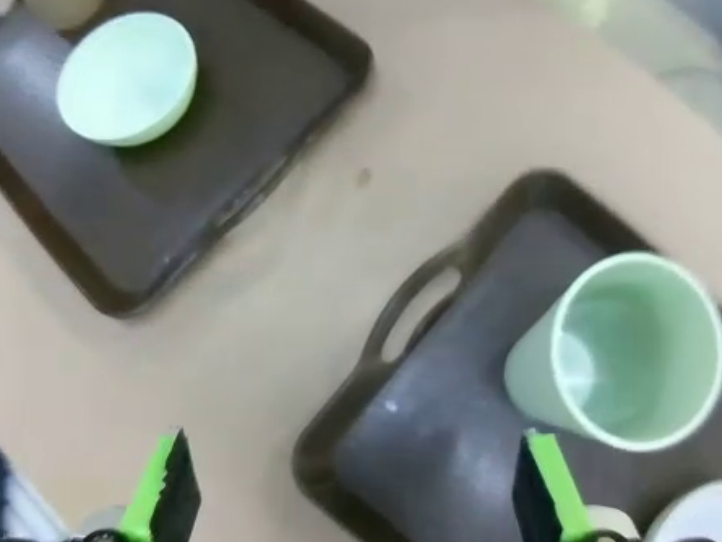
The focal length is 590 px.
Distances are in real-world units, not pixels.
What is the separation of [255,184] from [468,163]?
16.2 cm

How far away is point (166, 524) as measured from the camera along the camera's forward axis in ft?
0.364

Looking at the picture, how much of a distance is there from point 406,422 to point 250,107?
0.269m

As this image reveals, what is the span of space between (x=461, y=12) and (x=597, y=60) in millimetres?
125

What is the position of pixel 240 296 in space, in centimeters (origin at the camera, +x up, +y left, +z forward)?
(-1.8, 8.7, 42.4)

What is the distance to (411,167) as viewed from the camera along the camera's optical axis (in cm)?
44.1

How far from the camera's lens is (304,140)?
44.3cm

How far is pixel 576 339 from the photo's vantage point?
389mm

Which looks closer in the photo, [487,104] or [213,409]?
[213,409]

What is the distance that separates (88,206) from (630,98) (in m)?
0.458

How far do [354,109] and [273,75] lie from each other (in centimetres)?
7.4

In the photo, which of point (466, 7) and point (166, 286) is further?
point (466, 7)

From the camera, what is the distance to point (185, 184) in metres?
0.442

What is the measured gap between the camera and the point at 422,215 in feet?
1.419

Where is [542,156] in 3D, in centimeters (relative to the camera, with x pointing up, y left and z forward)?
(8.9, -14.1, 44.0)

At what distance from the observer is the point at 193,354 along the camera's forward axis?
1.364 ft

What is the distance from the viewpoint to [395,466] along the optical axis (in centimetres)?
38.7

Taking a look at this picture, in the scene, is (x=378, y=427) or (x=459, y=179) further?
(x=459, y=179)

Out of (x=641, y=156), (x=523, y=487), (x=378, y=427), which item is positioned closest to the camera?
(x=523, y=487)

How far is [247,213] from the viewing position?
436mm

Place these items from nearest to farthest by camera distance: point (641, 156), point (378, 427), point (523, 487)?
point (523, 487), point (378, 427), point (641, 156)

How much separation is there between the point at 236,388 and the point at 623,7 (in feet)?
5.336

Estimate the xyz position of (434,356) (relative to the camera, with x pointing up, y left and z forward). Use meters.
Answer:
(-0.059, -0.050, 0.403)
